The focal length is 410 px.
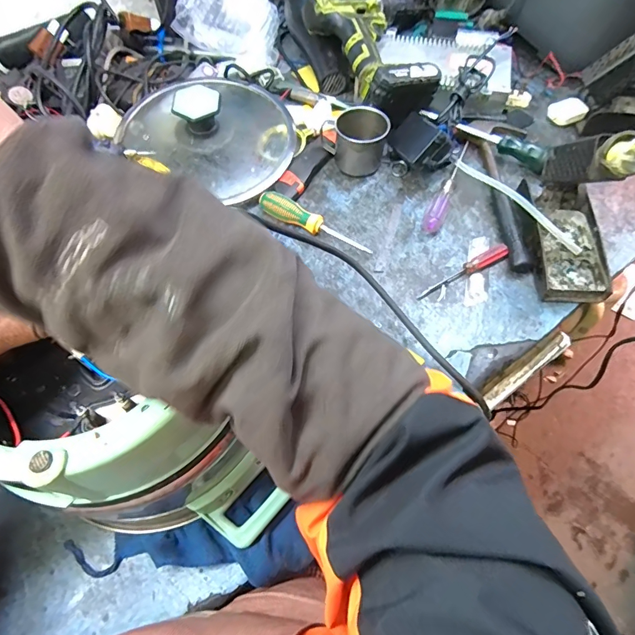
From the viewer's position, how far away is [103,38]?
620mm

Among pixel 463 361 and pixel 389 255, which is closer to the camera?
pixel 463 361

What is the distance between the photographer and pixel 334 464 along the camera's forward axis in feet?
0.66

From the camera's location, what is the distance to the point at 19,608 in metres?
0.32

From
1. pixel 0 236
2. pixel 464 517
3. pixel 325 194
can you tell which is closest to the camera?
pixel 0 236

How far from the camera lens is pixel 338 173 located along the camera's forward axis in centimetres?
57.7

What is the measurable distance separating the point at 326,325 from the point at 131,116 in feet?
1.83

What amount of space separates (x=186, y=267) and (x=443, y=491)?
15.2 centimetres

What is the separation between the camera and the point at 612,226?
514 mm

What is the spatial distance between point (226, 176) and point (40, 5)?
1.466ft

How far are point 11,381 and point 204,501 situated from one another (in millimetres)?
171

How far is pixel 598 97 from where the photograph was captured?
1.870 ft

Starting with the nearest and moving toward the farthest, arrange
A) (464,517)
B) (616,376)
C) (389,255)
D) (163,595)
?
(464,517)
(163,595)
(389,255)
(616,376)

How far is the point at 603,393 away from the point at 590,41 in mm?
1040

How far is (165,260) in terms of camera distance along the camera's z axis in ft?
0.56

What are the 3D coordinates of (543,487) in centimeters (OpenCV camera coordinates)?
(61.1, 46.3, 111.7)

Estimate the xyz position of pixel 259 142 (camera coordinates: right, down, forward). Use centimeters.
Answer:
(-8.3, -24.6, 57.3)

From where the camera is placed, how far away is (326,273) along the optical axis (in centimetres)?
48.5

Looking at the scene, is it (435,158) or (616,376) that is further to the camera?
(616,376)

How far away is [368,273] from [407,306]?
6.2 cm

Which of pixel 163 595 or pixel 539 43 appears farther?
pixel 539 43

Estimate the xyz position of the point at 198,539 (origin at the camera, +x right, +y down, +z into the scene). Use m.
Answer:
(-0.102, 0.190, 0.343)

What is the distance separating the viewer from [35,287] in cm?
16.2
